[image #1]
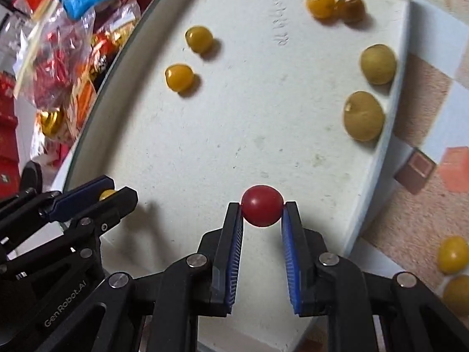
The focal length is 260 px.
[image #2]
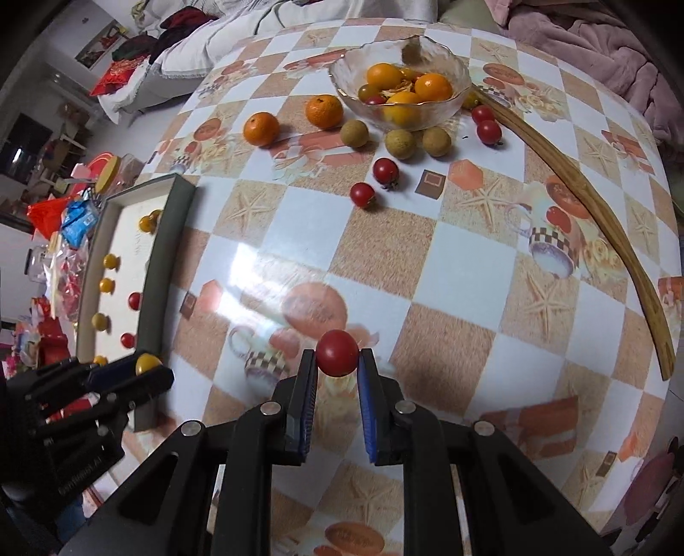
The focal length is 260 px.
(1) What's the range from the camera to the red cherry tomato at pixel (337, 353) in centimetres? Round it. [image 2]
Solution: 11 centimetres
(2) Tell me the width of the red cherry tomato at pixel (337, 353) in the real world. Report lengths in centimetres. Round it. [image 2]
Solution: 2 centimetres
